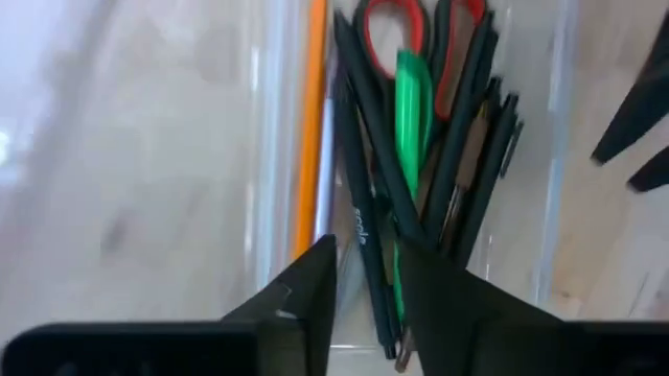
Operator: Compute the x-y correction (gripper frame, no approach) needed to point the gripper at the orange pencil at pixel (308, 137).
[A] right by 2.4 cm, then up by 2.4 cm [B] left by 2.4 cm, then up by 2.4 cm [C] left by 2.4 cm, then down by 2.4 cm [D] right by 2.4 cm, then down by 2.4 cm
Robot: B
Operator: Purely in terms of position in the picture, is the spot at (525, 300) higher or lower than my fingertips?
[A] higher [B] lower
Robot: B
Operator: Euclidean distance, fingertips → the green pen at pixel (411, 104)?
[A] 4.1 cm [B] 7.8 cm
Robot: B
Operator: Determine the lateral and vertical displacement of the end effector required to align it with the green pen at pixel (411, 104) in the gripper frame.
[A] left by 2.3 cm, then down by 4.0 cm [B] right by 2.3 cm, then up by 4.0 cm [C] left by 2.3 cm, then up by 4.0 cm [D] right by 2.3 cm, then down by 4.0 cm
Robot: B
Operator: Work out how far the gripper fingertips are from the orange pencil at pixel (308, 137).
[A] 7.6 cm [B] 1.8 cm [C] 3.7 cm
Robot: A
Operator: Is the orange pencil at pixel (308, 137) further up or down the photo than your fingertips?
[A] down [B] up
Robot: B
